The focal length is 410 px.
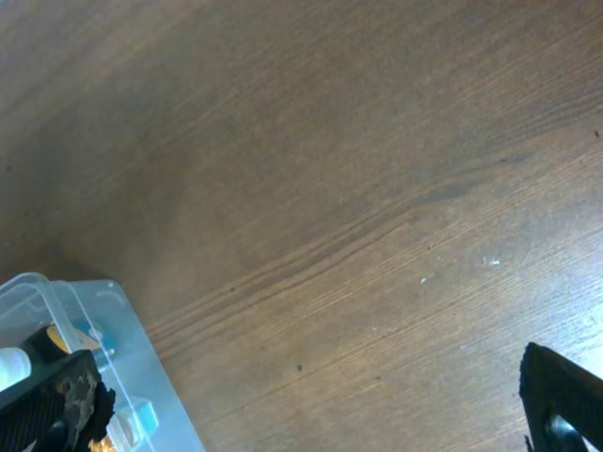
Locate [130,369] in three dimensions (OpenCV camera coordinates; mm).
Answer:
(-141, 118, 331)

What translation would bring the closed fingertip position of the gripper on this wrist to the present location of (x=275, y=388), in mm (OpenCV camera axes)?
(-21, 108, 263)

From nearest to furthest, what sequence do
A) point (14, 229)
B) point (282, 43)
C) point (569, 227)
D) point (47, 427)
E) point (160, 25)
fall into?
point (47, 427)
point (569, 227)
point (282, 43)
point (160, 25)
point (14, 229)

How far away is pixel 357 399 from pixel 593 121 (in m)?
0.29

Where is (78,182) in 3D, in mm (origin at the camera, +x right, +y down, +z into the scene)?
(-224, -44, 403)

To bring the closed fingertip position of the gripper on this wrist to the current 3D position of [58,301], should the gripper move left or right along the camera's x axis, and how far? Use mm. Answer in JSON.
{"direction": "left", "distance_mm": 176}

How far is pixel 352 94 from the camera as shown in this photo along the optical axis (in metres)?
0.35

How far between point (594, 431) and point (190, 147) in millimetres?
362

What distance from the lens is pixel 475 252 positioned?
1.079 feet

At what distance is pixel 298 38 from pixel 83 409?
349 mm

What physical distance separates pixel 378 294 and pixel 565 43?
24.7 cm

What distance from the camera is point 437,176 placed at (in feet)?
1.10

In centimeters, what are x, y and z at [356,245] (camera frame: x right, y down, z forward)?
(4.6, 1.6, 34.7)

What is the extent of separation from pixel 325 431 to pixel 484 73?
1.070ft

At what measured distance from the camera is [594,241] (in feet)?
1.02

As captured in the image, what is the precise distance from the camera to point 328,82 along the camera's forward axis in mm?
356

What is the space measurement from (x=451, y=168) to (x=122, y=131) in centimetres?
30.8

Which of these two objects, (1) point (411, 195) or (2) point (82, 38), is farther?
(2) point (82, 38)

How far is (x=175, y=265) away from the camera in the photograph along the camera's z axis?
379mm

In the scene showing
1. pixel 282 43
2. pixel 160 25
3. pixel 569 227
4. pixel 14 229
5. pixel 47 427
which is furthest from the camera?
pixel 14 229

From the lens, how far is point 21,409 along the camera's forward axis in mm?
70

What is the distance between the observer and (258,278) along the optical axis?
36.3 cm

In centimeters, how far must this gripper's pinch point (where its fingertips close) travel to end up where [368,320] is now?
25.9

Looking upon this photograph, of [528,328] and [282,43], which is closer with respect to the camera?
[528,328]

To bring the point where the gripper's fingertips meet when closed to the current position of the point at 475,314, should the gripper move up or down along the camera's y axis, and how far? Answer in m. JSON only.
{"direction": "down", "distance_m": 0.036}

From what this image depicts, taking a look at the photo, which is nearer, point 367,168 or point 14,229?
point 367,168

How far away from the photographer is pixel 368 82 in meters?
0.35
